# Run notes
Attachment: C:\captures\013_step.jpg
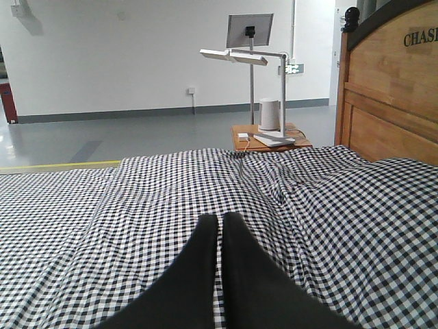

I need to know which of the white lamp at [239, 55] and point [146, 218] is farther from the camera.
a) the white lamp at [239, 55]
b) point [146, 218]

a)

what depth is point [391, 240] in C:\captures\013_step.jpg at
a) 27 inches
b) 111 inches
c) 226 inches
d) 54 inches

a)

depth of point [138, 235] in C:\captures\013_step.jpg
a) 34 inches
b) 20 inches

a)

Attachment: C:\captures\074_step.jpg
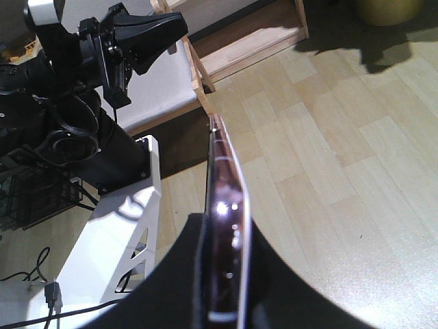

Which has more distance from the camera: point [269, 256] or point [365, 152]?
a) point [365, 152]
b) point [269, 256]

a)

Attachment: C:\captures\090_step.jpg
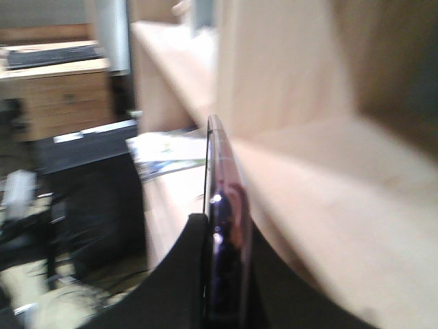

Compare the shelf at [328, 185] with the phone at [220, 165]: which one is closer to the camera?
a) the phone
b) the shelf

a)

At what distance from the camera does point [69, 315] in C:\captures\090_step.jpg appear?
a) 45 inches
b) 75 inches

a)

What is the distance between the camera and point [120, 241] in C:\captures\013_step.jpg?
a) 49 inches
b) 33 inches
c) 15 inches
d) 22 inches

b)

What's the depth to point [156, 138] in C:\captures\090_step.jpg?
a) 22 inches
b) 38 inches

b)

